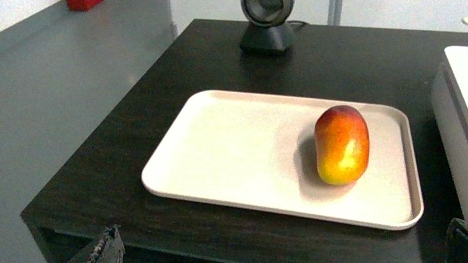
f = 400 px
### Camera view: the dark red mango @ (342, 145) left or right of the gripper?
Right, as far as I can tell.

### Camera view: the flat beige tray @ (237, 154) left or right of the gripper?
Left, as far as I can tell.

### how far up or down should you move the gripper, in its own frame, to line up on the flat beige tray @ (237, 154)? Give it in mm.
Go 195 millimetres down.

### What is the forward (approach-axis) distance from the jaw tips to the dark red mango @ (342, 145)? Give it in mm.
288 millimetres in the pointing direction.

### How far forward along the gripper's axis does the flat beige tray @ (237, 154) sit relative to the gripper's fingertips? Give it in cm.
34.6 centimetres forward.

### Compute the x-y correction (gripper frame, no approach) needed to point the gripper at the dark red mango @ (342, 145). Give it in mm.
Shift 94 millimetres right and 148 millimetres down.

